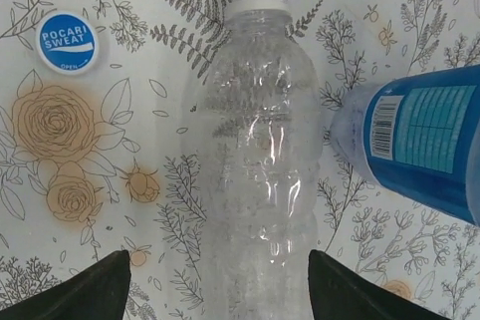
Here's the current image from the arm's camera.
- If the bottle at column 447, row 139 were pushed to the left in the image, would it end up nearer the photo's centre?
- Yes.
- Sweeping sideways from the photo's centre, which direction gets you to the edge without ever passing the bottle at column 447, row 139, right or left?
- Left.
